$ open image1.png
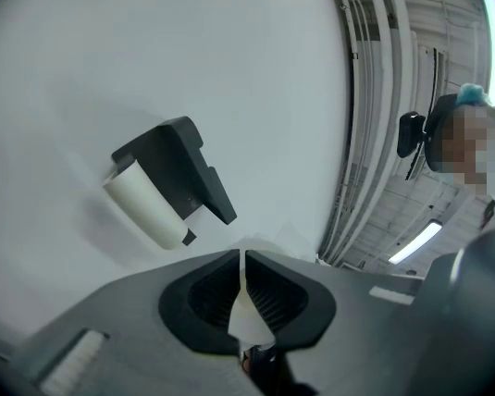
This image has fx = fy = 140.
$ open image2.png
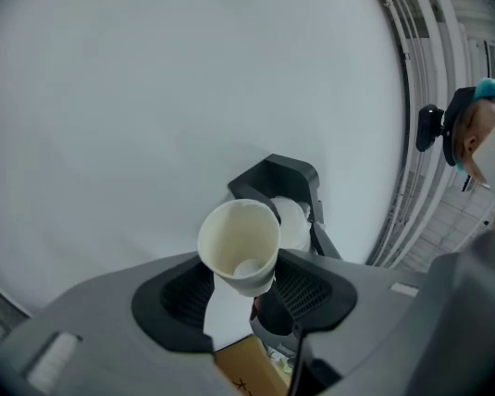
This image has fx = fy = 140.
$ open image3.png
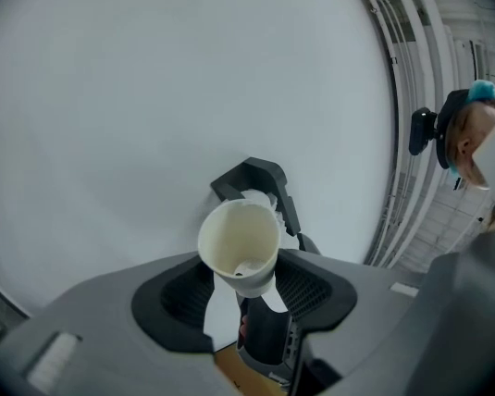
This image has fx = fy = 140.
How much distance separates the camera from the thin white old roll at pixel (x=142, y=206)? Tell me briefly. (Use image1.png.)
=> Around 12.7 cm.
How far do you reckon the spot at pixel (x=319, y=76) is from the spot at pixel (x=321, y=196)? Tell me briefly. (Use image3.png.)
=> About 40.2 cm apart.
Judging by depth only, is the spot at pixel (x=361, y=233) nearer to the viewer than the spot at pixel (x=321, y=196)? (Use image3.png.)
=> No
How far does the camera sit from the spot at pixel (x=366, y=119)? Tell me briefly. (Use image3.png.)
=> About 51.9 cm.
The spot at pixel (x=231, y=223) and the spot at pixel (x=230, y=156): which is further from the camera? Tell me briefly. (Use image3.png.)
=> Farther: the spot at pixel (x=230, y=156)
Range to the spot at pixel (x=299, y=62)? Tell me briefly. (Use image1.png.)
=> 34.9 cm.
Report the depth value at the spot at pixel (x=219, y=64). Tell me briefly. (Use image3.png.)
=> Somewhere near 19.1 cm.
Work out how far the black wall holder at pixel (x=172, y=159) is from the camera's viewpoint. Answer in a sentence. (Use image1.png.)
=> Its depth is about 21.5 cm.
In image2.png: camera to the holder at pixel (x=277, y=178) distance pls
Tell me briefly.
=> Estimated at 25.3 cm.
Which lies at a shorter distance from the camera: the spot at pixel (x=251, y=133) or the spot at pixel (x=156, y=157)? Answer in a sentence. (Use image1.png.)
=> The nearer one is the spot at pixel (x=156, y=157).
